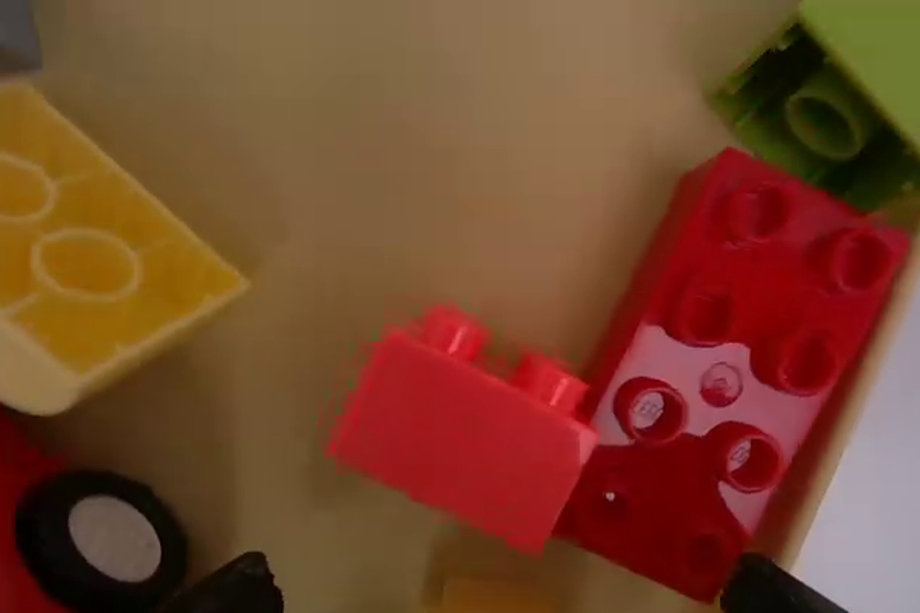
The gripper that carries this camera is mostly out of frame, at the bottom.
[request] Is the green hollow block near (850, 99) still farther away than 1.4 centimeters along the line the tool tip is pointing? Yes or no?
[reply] yes
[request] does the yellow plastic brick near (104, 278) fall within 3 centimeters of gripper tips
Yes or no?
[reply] no
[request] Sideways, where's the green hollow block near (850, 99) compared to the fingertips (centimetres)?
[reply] right 5.2 centimeters
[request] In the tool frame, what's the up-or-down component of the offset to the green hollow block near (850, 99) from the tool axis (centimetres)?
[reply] up 7.0 centimeters
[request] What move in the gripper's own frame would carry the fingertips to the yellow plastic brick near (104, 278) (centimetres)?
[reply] left 5.8 centimeters, up 4.7 centimeters, forward 1.4 centimeters
